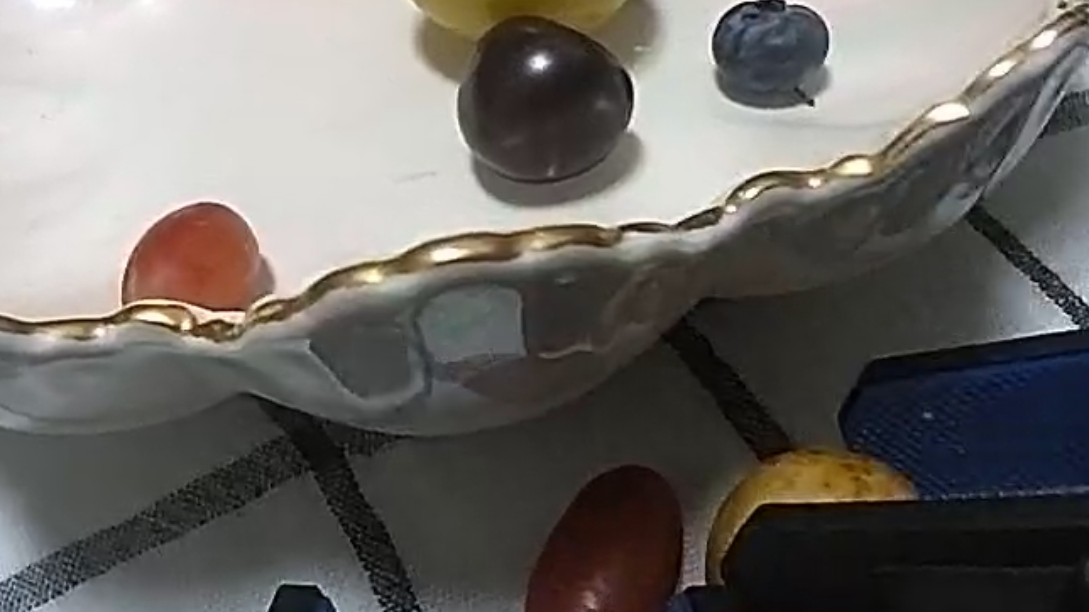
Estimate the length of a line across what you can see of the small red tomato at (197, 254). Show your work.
Actual size ≈ 2.0 cm
Edge pixels: (133, 249), (261, 260)
Apparent size = √((261 − 133)² + (260 − 249)²) = 128 px
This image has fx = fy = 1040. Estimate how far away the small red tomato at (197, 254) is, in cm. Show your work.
Depth = focal length × actual size ÷ apparent size = 1040 × 2.0 ÷ 128 = 16.2 cm
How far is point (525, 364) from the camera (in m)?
0.097
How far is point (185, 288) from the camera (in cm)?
14.6
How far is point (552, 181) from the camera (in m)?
0.168
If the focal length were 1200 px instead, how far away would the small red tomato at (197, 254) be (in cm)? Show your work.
Depth = focal length × actual size ÷ apparent size = 1200 × 2.0 ÷ 128 = 18.8 cm
